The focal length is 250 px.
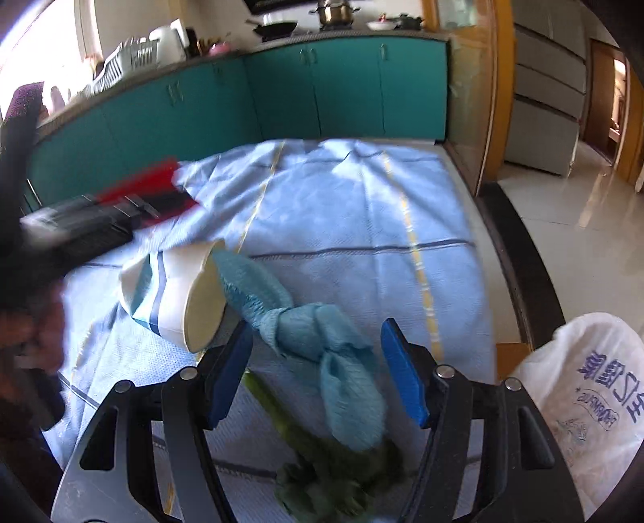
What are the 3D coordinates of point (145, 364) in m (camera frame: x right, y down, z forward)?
(-0.139, 0.083, 0.150)

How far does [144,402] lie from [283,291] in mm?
120

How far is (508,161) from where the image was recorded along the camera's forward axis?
120.9cm

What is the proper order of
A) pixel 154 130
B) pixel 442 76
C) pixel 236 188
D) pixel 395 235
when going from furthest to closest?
pixel 442 76 > pixel 154 130 > pixel 236 188 > pixel 395 235

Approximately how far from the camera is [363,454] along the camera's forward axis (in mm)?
91

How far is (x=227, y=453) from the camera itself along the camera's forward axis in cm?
10.6

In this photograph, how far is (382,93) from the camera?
125.4cm

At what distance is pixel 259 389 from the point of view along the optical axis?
131 mm

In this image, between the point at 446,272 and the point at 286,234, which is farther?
the point at 286,234

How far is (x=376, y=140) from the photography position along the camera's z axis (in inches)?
59.11

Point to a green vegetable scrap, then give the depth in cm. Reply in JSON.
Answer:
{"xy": [334, 470], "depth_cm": 8.7}

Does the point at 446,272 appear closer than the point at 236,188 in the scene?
Yes

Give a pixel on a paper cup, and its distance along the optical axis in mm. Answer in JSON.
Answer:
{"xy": [176, 297], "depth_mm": 143}

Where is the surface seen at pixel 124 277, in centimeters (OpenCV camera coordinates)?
(-15.8, 1.3, 15.6)

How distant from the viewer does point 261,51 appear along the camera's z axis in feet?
3.68

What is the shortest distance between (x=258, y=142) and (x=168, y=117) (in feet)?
2.83

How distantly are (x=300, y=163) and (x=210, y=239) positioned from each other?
164 mm

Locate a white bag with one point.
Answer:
(587, 406)

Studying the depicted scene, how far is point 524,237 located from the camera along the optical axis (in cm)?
79.8

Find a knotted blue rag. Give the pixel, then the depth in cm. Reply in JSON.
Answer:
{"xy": [317, 337], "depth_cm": 12.7}

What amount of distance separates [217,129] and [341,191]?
3.897 ft
